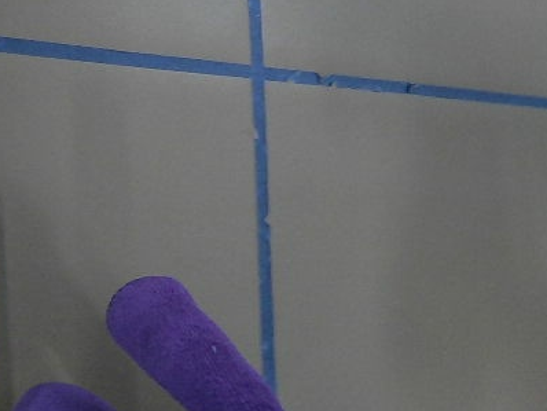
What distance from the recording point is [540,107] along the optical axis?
1.827 ft

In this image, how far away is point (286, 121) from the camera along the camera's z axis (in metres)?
0.45

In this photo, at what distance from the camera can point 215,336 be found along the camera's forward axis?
30.4 cm

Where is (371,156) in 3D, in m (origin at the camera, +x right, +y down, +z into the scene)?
(0.073, -0.037, 0.478)

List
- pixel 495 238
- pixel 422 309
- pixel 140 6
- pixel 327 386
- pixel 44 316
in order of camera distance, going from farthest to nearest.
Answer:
pixel 495 238 > pixel 422 309 > pixel 327 386 > pixel 140 6 > pixel 44 316

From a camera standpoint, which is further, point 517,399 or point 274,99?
point 517,399

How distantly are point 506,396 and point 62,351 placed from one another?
335mm

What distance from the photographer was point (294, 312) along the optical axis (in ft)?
1.44

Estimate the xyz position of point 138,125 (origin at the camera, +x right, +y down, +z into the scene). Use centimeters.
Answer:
(-8.7, -5.1, 40.5)

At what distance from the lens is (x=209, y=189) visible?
0.42m

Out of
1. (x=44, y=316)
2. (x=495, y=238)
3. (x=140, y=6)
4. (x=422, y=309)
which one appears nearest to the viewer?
(x=44, y=316)

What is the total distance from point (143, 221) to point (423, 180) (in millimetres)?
221

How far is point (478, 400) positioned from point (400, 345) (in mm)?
81

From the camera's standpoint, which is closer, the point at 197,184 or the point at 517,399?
the point at 197,184

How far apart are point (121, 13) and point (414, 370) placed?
0.32 meters

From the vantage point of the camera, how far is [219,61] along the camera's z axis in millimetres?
433

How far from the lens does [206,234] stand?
1.369ft

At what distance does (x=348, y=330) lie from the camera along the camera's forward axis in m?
0.45

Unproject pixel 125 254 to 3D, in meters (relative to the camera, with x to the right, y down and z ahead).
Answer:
(-0.091, 0.030, 0.394)

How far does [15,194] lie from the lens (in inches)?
14.57

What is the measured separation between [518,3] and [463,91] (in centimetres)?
11.0

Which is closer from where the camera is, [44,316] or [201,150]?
[44,316]

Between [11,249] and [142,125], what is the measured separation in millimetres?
109
